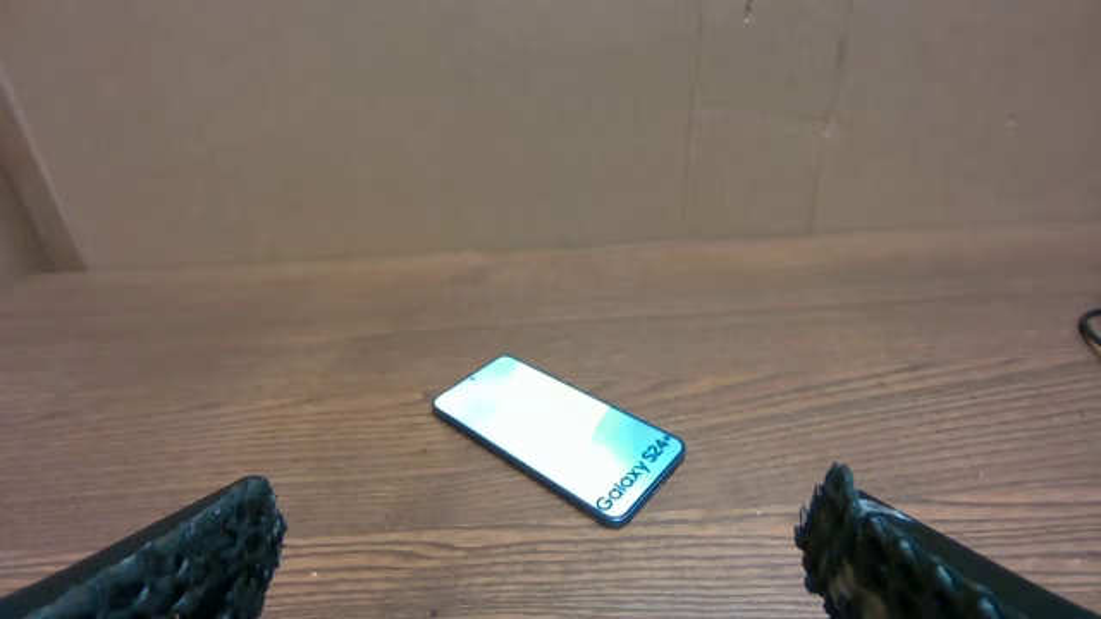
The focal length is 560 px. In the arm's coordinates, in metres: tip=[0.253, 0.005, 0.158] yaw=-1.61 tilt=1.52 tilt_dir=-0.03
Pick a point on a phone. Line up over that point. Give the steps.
Phone: at (602, 456)
Spot straight below the gripper: below the picture
Offset right in the picture ≈ 0.026 m
Offset up in the picture ≈ 0.180 m
Picture right, in the arm's axes = (cos(yaw), sin(yaw)) = (cos(-1.61), sin(-1.61)) = (-0.039, -0.999)
Picture up, in the arm's axes = (-sin(yaw), cos(yaw)) = (0.999, -0.039)
Move = offset right × picture right + offset up × picture up = 0.026 × (-0.039, -0.999) + 0.180 × (0.999, -0.039) = (0.179, -0.033) m
Target = tip + move = (0.253, 0.005) + (0.179, -0.033) = (0.432, -0.028) m
Length of the move = √(0.179² + (-0.033)²) = 0.182 m
Lined up before the move (within 0.02 m)? 0.182 ≥ 0.02, so no
